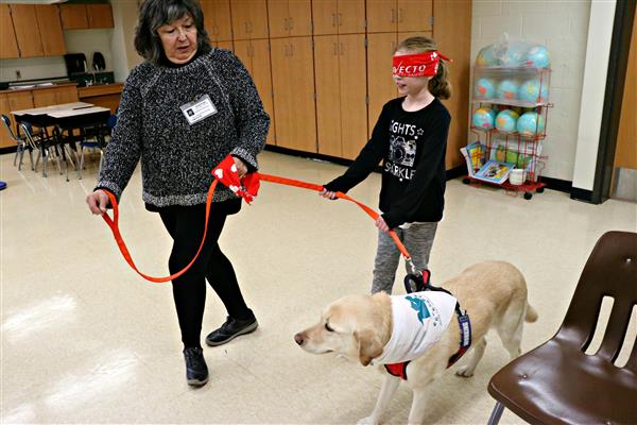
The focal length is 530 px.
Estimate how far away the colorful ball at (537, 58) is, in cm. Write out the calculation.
Endpoints: (525, 60), (550, 60)
Actual size: about 21.2 cm
Size in the image = 550 - 525 = 25 px
Depth = focal length * actual size / size in the image = 530 * 21.2 / 25 = 449.4 cm
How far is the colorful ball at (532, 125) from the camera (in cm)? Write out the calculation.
Endpoints: (516, 124), (545, 124)
Actual size: about 25.3 cm
Size in the image = 545 - 516 = 29 px
Depth = focal length * actual size / size in the image = 530 * 25.3 / 29 = 462.4 cm
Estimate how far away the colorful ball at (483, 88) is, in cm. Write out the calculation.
Endpoints: (474, 87), (495, 87)
Actual size: about 19.6 cm
Size in the image = 495 - 474 = 21 px
Depth = focal length * actual size / size in the image = 530 * 19.6 / 21 = 494.7 cm
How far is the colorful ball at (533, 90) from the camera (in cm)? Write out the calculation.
Endpoints: (519, 91), (548, 91)
Actual size: about 26.0 cm
Size in the image = 548 - 519 = 29 px
Depth = focal length * actual size / size in the image = 530 * 26.0 / 29 = 475.2 cm
